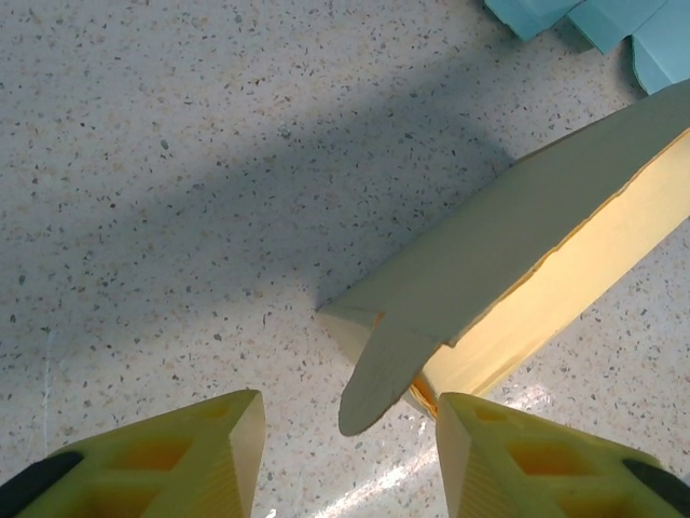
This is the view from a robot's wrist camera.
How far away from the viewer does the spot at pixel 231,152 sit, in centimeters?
22.7 centimeters.
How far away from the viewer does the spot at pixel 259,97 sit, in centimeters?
23.4 centimeters.
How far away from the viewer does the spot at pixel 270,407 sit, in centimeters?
21.4 centimeters.
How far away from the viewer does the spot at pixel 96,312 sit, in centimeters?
20.5 centimeters.
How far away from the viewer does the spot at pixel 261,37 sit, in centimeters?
23.9 centimeters.
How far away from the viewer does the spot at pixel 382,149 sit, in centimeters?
24.4 centimeters.
